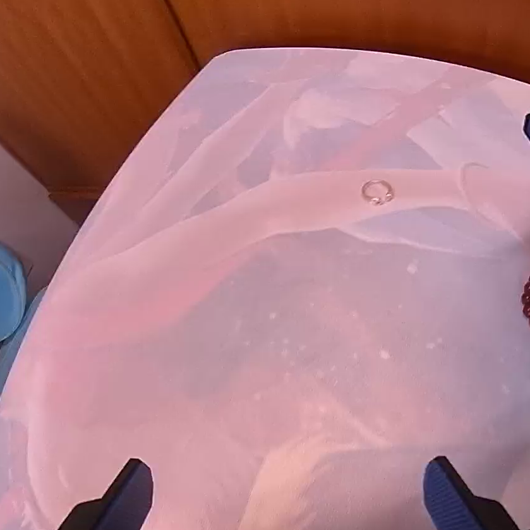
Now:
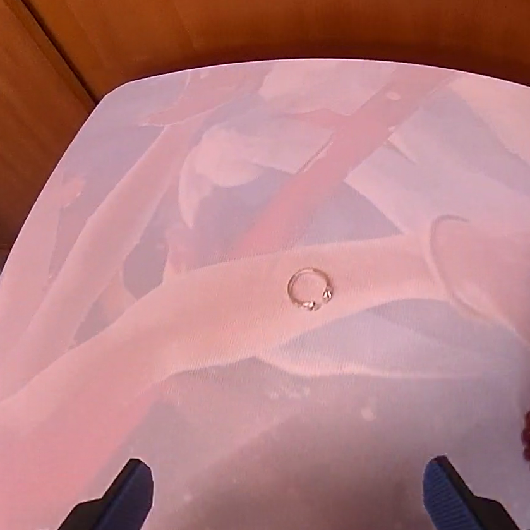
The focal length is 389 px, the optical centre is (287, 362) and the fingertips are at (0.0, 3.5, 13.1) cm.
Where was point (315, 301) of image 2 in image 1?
[380, 199]
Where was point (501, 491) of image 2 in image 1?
[505, 335]
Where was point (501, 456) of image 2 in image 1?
[506, 310]
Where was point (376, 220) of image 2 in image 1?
[426, 160]
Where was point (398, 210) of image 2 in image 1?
[442, 156]
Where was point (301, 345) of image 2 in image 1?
[368, 224]
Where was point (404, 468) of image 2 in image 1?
[435, 307]
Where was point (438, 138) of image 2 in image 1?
[474, 116]
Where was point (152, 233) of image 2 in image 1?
[260, 151]
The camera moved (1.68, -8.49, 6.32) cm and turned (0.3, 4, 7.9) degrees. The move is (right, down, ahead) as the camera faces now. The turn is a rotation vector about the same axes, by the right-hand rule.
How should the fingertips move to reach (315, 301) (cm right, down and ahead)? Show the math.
In image 1: (380, 199)
Lens distortion: too large to triangulate
Estimated depth ≈ 17.8 cm
Right of the camera = (x - centre x) × depth / focal length = (315 - 287) × 17.8 / 389 = 1.3 cm
Down from the camera = (y - centre y) × depth / focal length = (301 - 362) × 17.8 / 389 = -2.8 cm
From the fingertips = (right, down, depth) - fingertips = (1.3, -2.8, 17.8) - (0.0, 3.5, 13.1) = (1.3, -6.3, 4.7) cm
Is that point where the fingertips would close? no
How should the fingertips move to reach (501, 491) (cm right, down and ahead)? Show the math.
In image 1: (505, 335)
Lens distortion: too large to triangulate
Estimated depth ≈ 13.9 cm
Right of the camera ≈ 9.0 cm
Down from the camera ≈ 5.4 cm
From the fingertips = (right, down, depth) - fingertips = (9.0, 5.4, 13.9) - (0.0, 3.5, 13.1) = (9.0, 1.9, 0.8) cm
Is that point where the fingertips would close? no
